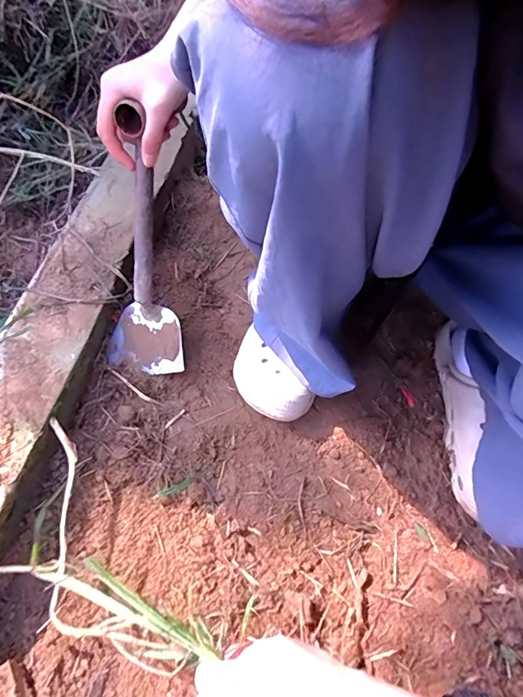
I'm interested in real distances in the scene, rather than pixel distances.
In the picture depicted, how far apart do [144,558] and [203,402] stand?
0.562ft

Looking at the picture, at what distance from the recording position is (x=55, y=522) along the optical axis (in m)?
0.439

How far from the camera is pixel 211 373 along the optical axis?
20.92 inches

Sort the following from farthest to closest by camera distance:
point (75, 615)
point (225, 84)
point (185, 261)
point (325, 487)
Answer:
point (185, 261)
point (325, 487)
point (75, 615)
point (225, 84)

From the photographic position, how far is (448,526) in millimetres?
478

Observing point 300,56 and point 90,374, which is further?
point 90,374

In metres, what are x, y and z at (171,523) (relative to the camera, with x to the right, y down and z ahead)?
(-0.092, 0.180, 0.454)

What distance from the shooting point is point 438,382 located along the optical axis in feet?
1.806

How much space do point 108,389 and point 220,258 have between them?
24.2 cm

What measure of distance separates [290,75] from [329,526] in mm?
421

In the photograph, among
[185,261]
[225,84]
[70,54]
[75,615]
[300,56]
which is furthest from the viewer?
[70,54]

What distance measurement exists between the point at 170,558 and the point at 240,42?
427 millimetres

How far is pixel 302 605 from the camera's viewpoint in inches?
16.25

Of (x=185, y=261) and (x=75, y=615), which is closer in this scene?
(x=75, y=615)

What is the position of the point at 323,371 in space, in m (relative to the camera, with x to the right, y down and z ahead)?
(0.066, 0.025, 0.473)

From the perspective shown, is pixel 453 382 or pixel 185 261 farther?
pixel 185 261

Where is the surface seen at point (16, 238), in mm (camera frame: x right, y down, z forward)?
(-341, -153, 617)

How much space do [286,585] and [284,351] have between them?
0.236 m

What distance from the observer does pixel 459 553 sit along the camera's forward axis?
1.527 ft

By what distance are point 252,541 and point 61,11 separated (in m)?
0.778

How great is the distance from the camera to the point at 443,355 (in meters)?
0.550

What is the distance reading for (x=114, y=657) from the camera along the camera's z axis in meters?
0.392

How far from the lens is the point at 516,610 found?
43.5 centimetres
